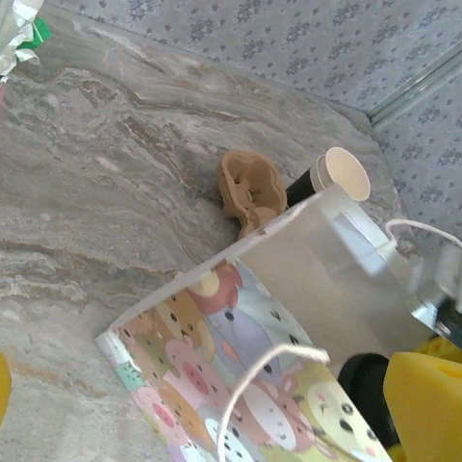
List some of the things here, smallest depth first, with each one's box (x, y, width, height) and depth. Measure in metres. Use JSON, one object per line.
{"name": "cartoon animal gift bag", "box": [96, 192, 294, 270], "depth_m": 0.285}
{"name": "paper cup", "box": [286, 147, 85, 61], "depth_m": 0.533}

